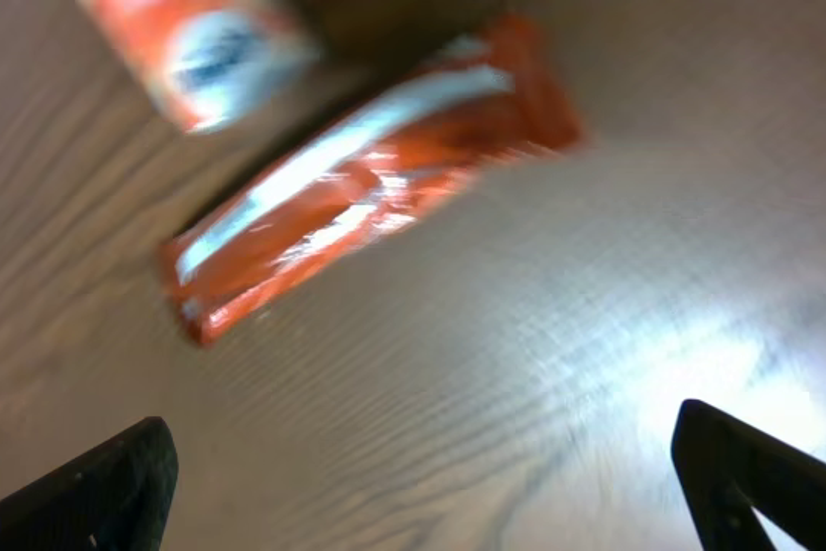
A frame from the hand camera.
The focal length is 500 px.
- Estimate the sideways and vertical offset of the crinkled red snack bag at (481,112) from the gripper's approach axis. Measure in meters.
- right: 0.023 meters and up: 0.051 meters
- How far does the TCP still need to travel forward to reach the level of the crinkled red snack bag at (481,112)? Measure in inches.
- roughly 4.2 inches
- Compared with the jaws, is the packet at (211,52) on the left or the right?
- left
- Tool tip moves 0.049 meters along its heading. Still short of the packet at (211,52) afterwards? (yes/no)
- yes
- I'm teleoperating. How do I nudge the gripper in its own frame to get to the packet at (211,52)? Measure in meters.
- left: 0.069 meters, up: 0.070 meters and forward: 0.111 meters
